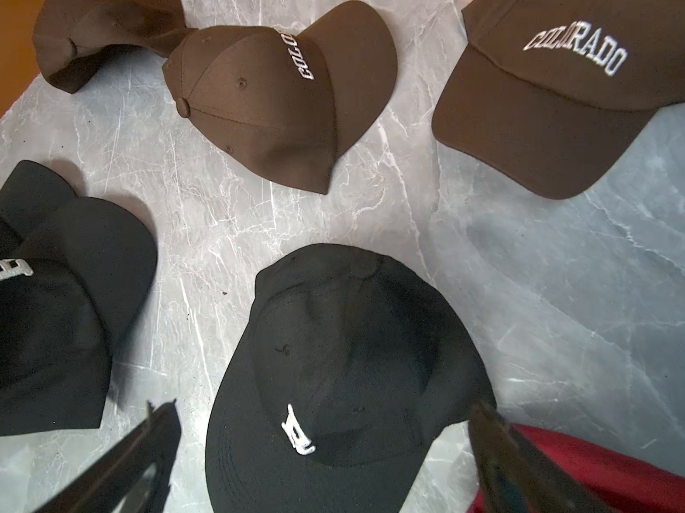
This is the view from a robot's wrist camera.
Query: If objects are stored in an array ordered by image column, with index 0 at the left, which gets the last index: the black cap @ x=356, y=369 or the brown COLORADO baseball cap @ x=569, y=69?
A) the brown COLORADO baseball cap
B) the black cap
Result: A) the brown COLORADO baseball cap
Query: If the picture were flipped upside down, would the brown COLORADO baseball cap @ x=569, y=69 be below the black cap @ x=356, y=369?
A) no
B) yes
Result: B) yes
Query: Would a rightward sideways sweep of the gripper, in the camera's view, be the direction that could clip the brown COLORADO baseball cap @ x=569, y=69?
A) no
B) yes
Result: B) yes
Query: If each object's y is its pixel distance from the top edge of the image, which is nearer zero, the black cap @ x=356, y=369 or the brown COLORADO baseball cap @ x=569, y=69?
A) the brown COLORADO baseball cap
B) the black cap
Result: A) the brown COLORADO baseball cap
